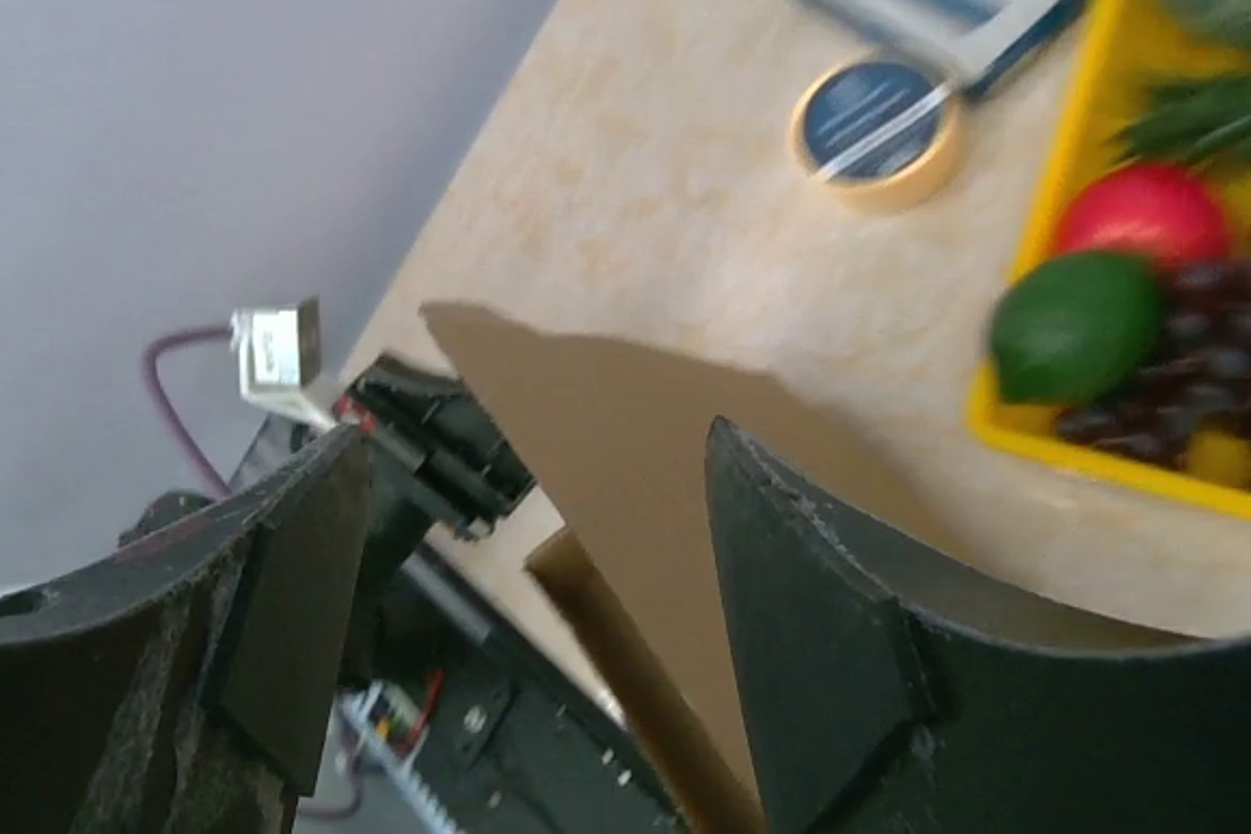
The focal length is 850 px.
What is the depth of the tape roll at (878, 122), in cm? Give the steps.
True span ≈ 10.9 cm
Opposite edges: (826, 75), (939, 188)
Span in the image = √((939 - 826)² + (188 - 75)²) = 160 px
Distance from the camera = focal length · true span / span in the image = 850 · 10.9 / 160 = 57.9 cm
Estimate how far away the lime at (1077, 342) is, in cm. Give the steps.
True span ≈ 6.9 cm
Opposite edges: (1077, 253), (1077, 402)
Span in the image = 402 - 253 = 149 px
Distance from the camera = focal length · true span / span in the image = 850 · 6.9 / 149 = 39.4 cm
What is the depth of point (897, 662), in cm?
6.8
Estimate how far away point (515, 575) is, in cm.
63.0
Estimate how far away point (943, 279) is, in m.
0.527
